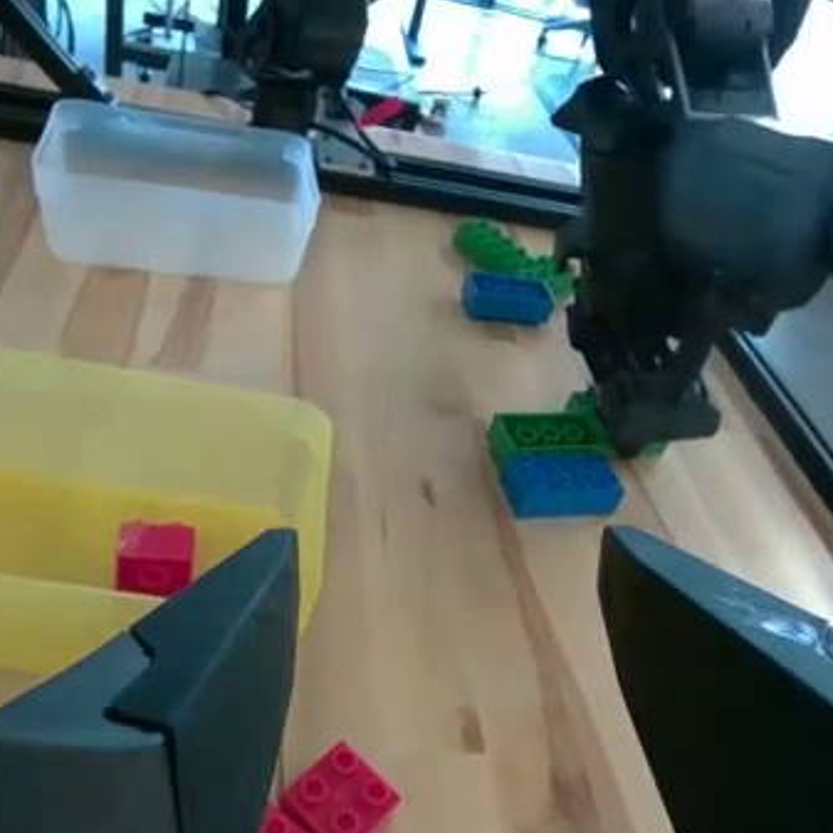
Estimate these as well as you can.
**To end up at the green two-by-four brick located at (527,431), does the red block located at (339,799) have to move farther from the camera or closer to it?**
farther

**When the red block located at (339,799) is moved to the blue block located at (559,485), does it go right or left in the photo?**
right

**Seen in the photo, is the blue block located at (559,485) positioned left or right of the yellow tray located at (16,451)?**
right

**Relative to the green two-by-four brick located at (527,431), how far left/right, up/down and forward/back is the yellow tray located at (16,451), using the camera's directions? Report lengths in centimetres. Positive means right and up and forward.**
[-26.0, -1.0, -9.2]

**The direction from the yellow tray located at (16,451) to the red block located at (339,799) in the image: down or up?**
down

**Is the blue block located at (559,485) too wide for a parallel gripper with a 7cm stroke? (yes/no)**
no

